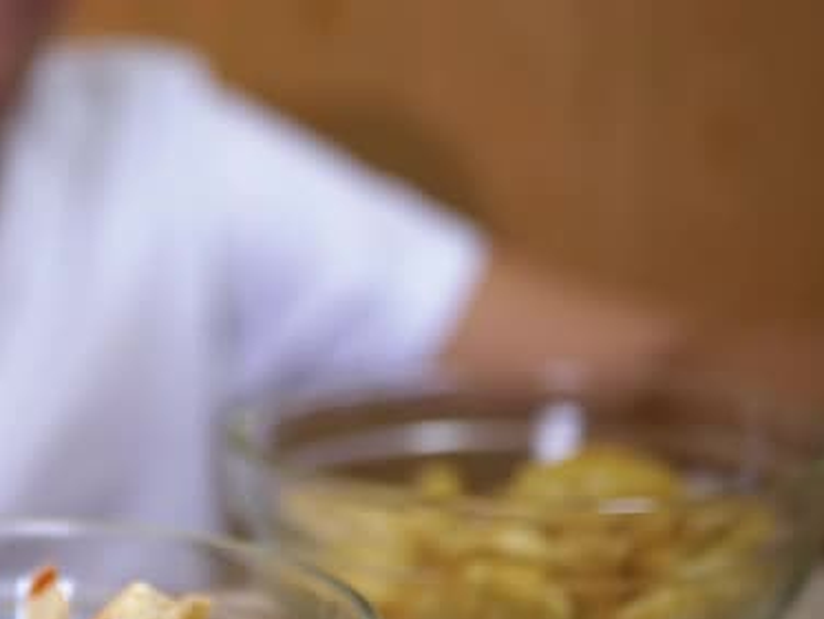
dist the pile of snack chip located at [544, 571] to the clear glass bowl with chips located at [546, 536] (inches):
0.4
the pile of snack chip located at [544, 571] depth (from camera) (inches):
26.9
